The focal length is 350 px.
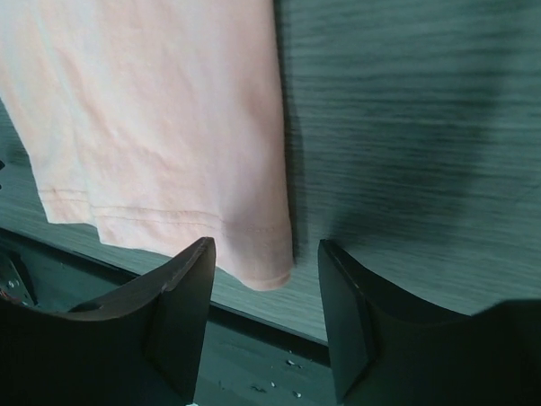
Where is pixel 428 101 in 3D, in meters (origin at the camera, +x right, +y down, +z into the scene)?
(0.048, -0.031, 0.108)

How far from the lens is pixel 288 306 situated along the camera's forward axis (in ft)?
0.60

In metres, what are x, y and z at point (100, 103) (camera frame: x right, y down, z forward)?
(-0.090, -0.052, 0.184)

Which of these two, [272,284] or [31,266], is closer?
[272,284]

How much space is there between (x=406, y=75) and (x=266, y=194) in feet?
0.23

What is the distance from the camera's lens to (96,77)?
0.580 feet

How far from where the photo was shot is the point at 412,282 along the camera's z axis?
13.8 cm

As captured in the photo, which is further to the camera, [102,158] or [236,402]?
[236,402]

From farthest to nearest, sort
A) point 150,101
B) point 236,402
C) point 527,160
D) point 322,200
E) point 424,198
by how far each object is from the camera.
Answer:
1. point 236,402
2. point 150,101
3. point 322,200
4. point 424,198
5. point 527,160

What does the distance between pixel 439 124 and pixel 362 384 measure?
79 millimetres

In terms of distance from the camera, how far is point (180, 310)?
91 mm

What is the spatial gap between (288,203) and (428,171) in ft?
0.19

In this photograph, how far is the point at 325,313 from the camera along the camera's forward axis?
12.5cm

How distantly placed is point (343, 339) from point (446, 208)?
5.8 cm

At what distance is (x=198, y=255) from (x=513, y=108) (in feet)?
0.34

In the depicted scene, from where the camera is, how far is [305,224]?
0.15 m

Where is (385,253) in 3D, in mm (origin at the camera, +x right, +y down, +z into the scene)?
(45, 20, 139)

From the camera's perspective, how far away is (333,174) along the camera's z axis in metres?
0.14

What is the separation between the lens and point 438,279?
13.2 centimetres

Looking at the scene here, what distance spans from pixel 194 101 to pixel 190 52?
2.0 centimetres

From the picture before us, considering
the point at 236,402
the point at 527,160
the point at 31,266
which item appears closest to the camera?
the point at 527,160

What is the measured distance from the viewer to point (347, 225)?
14.2cm

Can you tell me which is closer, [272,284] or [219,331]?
[272,284]
